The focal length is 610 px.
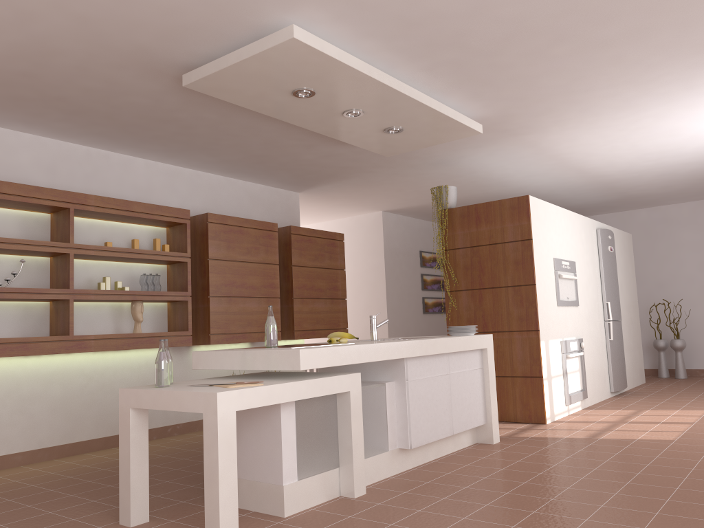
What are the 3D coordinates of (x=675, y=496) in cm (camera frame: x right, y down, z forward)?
(158, 114, 298)

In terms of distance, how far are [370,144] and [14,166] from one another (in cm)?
273

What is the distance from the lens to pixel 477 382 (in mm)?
4431

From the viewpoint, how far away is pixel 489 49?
362 cm

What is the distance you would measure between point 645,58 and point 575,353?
3059 millimetres

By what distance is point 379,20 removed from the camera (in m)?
3.22

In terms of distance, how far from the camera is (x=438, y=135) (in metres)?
4.77

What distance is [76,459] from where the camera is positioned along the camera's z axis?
15.0 feet

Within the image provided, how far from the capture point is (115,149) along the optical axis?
17.1 ft

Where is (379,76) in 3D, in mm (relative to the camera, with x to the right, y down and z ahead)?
(168, -1128, 3671)

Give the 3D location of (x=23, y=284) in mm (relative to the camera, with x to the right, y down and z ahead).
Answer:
(-2429, 150, 4511)

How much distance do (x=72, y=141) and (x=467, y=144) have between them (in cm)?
336

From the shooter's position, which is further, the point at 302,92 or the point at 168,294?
the point at 168,294

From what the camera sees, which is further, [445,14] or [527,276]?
[527,276]

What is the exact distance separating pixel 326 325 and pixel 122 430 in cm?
386

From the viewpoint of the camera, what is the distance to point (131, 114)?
441cm

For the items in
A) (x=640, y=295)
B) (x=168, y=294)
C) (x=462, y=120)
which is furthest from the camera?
(x=640, y=295)

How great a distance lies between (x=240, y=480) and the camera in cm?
312

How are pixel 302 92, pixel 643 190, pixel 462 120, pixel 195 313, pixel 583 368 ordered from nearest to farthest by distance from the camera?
pixel 302 92 < pixel 462 120 < pixel 195 313 < pixel 583 368 < pixel 643 190

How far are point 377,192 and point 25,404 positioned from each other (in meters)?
4.36

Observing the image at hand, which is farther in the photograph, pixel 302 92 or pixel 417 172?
pixel 417 172

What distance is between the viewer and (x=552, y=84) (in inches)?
165

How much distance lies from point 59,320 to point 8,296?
1.58ft
